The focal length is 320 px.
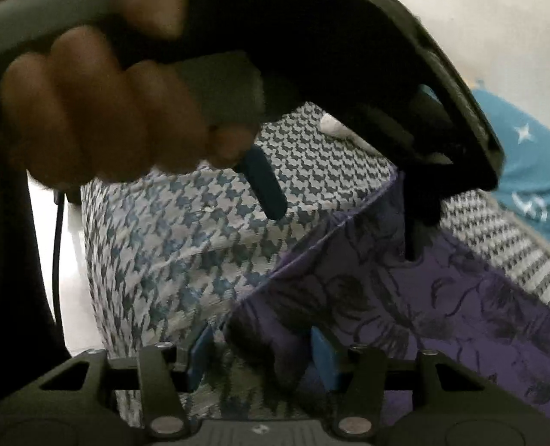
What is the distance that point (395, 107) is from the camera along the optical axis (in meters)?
0.10

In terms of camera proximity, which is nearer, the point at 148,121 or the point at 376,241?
the point at 148,121

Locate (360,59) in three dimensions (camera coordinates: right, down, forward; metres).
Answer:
(0.027, -0.051, 0.087)

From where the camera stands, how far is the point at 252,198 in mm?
267

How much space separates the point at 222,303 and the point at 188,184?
12.9 cm

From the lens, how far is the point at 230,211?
0.24 m

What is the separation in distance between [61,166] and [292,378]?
0.13 meters

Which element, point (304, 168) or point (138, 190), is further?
point (304, 168)

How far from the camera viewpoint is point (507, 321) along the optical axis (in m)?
0.20

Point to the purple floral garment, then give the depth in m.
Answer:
(451, 301), 0.201 m

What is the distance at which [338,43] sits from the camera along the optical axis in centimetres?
8.6

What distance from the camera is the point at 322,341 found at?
10.6cm

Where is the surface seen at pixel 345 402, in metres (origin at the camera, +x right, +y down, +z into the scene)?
(0.016, 0.039, 0.062)

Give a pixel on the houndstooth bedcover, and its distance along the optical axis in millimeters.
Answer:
(180, 237), 209 millimeters

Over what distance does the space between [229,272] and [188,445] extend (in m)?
0.15

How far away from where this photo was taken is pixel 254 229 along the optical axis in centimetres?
22.8

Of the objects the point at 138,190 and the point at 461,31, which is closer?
the point at 138,190

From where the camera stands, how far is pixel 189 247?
7.99 inches

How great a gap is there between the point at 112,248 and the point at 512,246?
449mm
